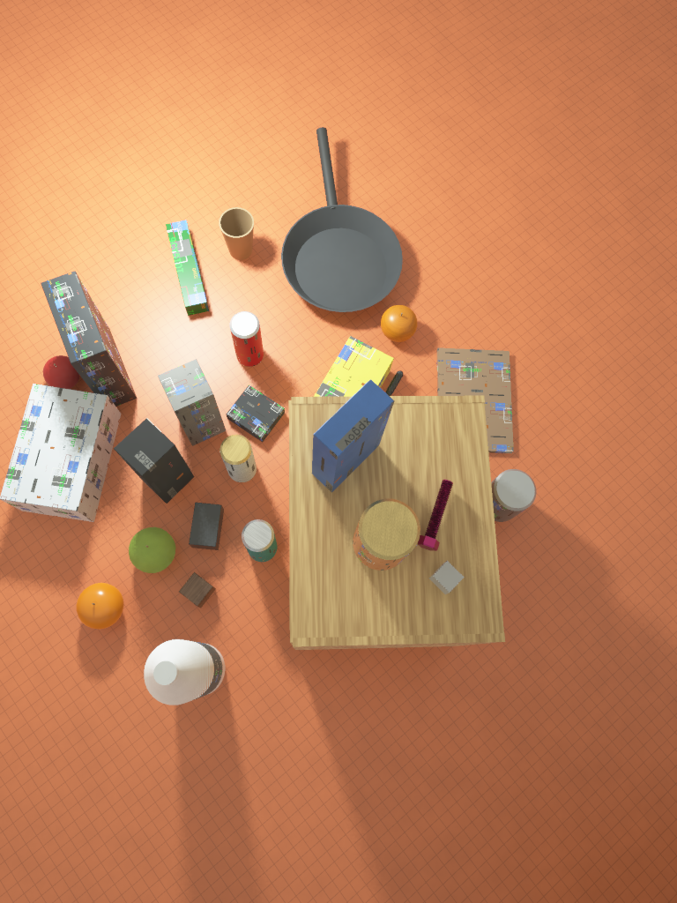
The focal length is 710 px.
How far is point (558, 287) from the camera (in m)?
1.457
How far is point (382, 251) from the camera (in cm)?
145.6
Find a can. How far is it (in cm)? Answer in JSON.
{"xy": [238, 458], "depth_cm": 118.7}
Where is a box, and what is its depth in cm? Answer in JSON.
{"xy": [155, 460], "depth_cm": 110.5}
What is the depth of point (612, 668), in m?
1.249
